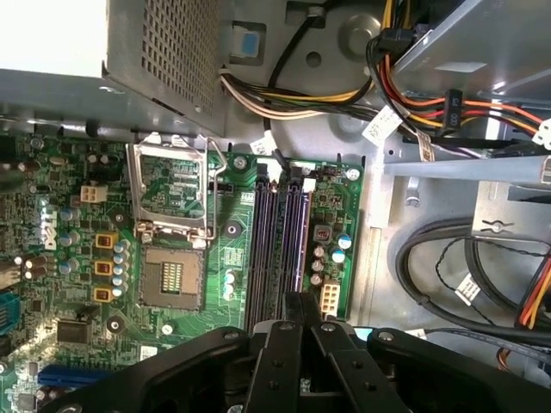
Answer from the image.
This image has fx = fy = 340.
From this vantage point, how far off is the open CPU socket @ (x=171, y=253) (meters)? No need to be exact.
0.22 m.

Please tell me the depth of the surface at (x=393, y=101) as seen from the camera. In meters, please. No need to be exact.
0.18 m.

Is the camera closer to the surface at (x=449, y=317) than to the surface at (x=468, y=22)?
No.

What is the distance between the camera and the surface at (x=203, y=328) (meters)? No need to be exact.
0.23 m.

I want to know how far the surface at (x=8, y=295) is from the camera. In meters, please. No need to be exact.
0.22 m.

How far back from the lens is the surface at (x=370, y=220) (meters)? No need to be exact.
0.23 m.

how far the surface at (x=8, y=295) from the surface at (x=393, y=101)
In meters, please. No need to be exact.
0.27 m.

